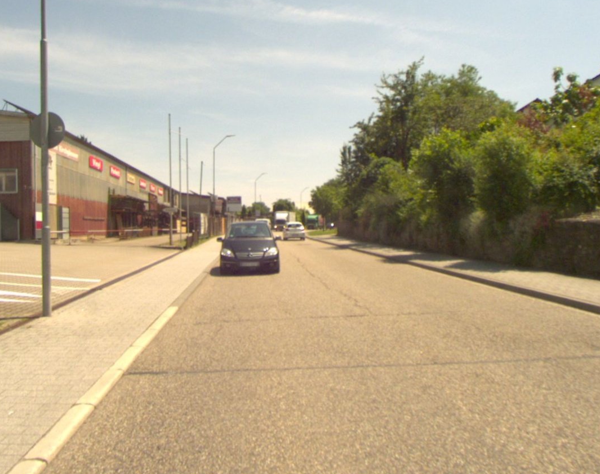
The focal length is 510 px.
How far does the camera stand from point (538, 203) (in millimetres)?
13781

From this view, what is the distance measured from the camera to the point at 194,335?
753 centimetres

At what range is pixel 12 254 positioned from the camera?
1883cm

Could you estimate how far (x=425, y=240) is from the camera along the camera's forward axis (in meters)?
22.4

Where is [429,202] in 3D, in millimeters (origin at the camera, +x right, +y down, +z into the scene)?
(5347, -1458, 22401)

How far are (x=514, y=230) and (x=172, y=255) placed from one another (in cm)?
1450

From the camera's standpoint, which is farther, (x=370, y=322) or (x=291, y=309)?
(x=291, y=309)

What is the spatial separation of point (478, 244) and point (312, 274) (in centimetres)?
542

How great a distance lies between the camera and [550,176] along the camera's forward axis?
14.0 metres

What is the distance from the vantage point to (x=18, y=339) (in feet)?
22.5

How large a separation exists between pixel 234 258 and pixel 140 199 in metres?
32.5

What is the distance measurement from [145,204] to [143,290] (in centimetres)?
3637

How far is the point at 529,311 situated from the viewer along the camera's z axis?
361 inches

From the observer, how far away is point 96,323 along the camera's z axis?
316 inches

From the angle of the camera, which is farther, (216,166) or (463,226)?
(216,166)

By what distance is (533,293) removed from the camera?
1025cm

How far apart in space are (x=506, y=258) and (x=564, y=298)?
5664 millimetres

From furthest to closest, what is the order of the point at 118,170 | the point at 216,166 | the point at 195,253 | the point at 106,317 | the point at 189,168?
the point at 216,166, the point at 118,170, the point at 189,168, the point at 195,253, the point at 106,317

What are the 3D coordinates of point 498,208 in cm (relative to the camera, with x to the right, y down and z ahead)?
(543, -81, 1491)

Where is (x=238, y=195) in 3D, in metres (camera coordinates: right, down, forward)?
(-9.03, -5.91, 71.26)

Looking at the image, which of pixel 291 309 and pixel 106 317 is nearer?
pixel 106 317

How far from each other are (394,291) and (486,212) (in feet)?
17.7

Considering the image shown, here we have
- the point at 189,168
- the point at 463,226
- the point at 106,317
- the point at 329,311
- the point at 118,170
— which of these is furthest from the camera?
the point at 118,170
